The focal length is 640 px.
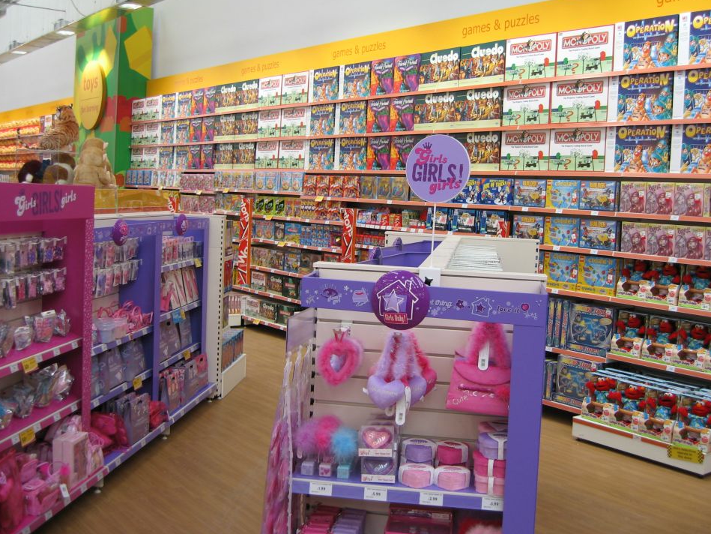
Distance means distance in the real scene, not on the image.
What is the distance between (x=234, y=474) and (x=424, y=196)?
7.86 ft

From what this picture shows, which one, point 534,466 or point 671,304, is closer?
point 534,466

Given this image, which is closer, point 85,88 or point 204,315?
point 204,315

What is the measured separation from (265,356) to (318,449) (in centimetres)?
485

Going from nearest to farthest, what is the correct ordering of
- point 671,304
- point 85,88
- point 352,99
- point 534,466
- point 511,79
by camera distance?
1. point 534,466
2. point 671,304
3. point 511,79
4. point 352,99
5. point 85,88

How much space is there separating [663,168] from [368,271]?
3.45 meters

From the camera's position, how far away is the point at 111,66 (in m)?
11.0

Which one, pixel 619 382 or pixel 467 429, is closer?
pixel 467 429

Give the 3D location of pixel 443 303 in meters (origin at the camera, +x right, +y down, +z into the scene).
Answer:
(0.25, 0.10, 1.81)

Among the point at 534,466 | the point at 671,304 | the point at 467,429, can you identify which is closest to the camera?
the point at 534,466

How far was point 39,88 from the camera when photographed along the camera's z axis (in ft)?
49.2

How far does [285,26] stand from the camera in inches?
332

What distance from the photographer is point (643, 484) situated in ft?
13.1

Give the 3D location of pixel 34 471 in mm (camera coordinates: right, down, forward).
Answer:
(-1499, 952, 3029)

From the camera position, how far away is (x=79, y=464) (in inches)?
130

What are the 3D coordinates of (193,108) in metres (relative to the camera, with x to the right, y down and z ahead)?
(-2.41, -2.36, 9.54)

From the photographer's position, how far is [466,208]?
581 cm

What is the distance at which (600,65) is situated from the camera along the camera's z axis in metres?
4.87

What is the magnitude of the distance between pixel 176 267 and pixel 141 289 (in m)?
0.42

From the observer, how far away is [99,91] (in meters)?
11.1

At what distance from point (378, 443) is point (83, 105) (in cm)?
1142

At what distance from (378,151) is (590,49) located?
8.00ft

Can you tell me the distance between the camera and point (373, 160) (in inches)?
267
